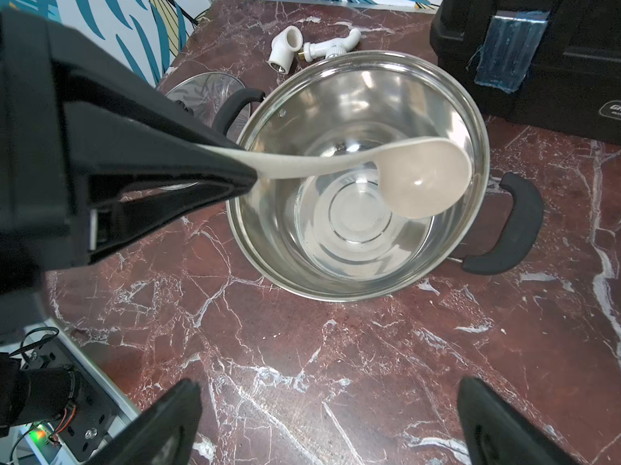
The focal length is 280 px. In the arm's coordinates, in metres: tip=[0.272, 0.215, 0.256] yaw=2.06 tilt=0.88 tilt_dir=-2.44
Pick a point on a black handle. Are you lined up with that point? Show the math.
Black handle: at (510, 250)
Where the gripper would land if lowered straight down: (378, 368)
Error right in the picture ≈ 0.111 m
Error up in the picture ≈ 0.080 m
Picture right, in the arm's axes = (cos(yaw), sin(yaw)) = (cos(2.06), sin(2.06)) = (-0.470, 0.883)
Picture up, in the arm's axes = (-sin(yaw), cos(yaw)) = (-0.883, -0.470)
Move = error right × picture right + error up × picture up = 0.111 × (-0.470, 0.883) + 0.080 × (-0.883, -0.470) = (-0.123, 0.060) m
Goal = tip + move = (0.272, 0.215) + (-0.123, 0.060) = (0.149, 0.275) m
Length of the move = √((-0.123)² + 0.060²) = 0.137 m
Lined up (within 0.02 m)? 0.137 ≥ 0.02, so no
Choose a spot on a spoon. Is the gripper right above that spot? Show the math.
Spoon: at (423, 166)
Where the gripper would land if lowered straight down: (378, 368)
Error right in the picture ≈ 0.061 m
Error up in the picture ≈ 0.169 m
Picture right, in the arm's axes = (cos(yaw), sin(yaw)) = (cos(2.06), sin(2.06)) = (-0.470, 0.883)
Picture up, in the arm's axes = (-sin(yaw), cos(yaw)) = (-0.883, -0.470)
Move = error right × picture right + error up × picture up = 0.061 × (-0.470, 0.883) + 0.169 × (-0.883, -0.470) = (-0.178, -0.026) m
Goal = tip + move = (0.272, 0.215) + (-0.178, -0.026) = (0.094, 0.189) m
Length of the move = √((-0.178)² + (-0.026)²) = 0.180 m
Lined up (within 0.02 m)? 0.180 ≥ 0.02, so no
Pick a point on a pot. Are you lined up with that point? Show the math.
Pot: at (320, 234)
Where the gripper would land if lowered straight down: (378, 368)
Error right in the picture ≈ -0.070 m
Error up in the picture ≈ 0.156 m
Picture right, in the arm's axes = (cos(yaw), sin(yaw)) = (cos(2.06), sin(2.06)) = (-0.470, 0.883)
Picture up, in the arm's axes = (-sin(yaw), cos(yaw)) = (-0.883, -0.470)
Move = error right × picture right + error up × picture up = -0.070 × (-0.470, 0.883) + 0.156 × (-0.883, -0.470) = (-0.105, -0.135) m
Goal = tip + move = (0.272, 0.215) + (-0.105, -0.135) = (0.167, 0.080) m
Length of the move = √((-0.105)² + (-0.135)²) = 0.171 m
Lined up (within 0.02 m)? 0.171 ≥ 0.02, so no
